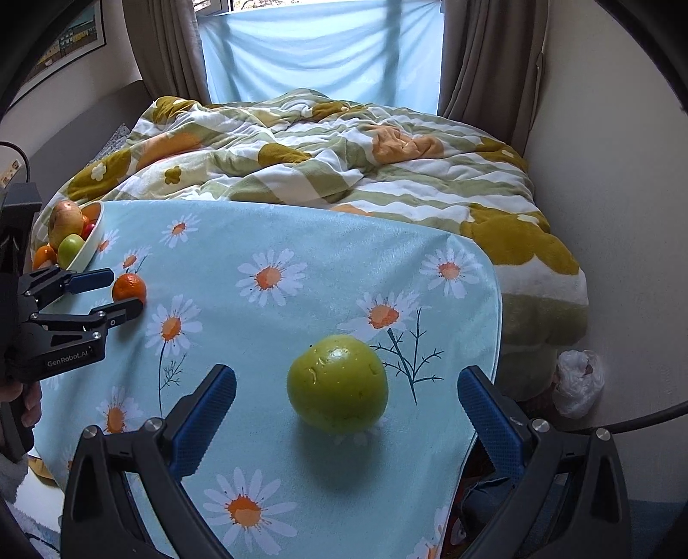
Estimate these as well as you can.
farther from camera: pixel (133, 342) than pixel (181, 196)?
no

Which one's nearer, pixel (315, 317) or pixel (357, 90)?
pixel (315, 317)

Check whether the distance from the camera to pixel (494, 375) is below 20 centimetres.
yes

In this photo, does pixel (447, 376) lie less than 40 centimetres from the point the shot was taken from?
yes

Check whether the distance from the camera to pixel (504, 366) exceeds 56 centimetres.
no

